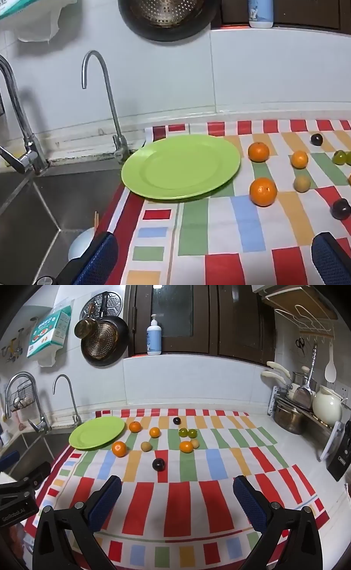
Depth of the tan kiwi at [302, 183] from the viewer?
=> ~31.5 cm.
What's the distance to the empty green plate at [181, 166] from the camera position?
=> ~43.9 cm.
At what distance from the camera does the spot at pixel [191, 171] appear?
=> ~41.8 cm.
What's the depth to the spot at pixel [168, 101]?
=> ~57.4 cm.
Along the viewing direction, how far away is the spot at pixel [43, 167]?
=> ~58.5 cm.
